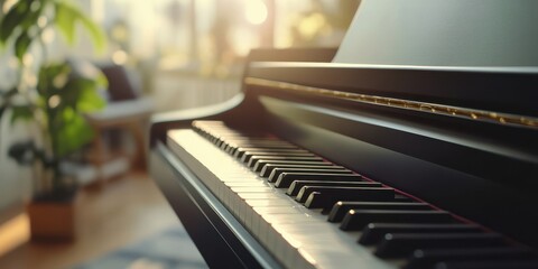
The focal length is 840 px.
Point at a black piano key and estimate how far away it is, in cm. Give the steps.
Pixel: (434, 242)
Edges: (378, 246), (503, 239)
Span in pixels = √((503 - 378)² + (246 - 239)²) = 125 px
True span ≈ 8.0 cm
Distance from the camera = focal length × true span / span in pixels = 840 × 8.0 / 125 = 53.8 cm
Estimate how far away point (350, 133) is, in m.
0.642
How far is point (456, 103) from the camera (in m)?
0.561
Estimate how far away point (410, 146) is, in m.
0.589
